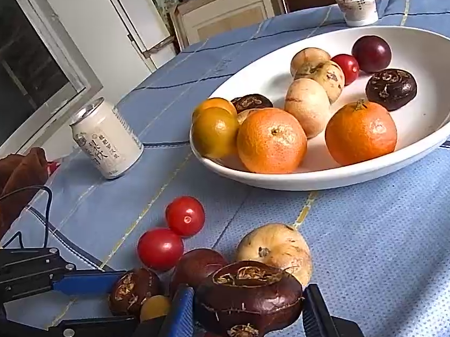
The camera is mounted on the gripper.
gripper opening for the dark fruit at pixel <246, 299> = 4 cm
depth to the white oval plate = 22 cm
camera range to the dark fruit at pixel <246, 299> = 11 cm
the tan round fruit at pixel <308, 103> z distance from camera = 23 cm
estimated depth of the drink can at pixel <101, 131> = 34 cm
